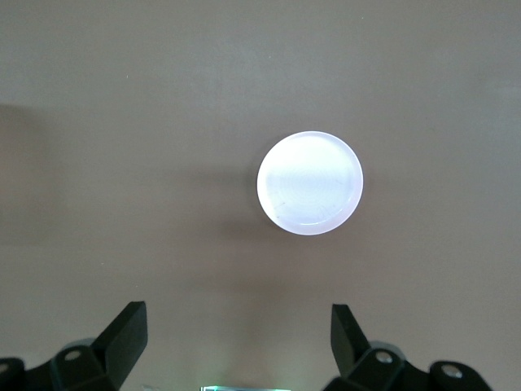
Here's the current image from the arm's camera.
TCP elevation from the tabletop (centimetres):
41.4
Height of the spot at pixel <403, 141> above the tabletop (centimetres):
0.0
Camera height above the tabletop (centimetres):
56.0
